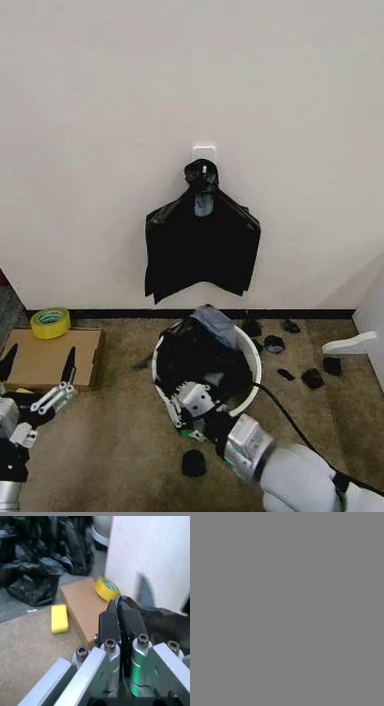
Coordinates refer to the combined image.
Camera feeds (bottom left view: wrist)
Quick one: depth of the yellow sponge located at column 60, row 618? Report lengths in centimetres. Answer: 56.4 cm
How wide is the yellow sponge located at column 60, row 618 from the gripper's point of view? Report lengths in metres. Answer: 0.068 m
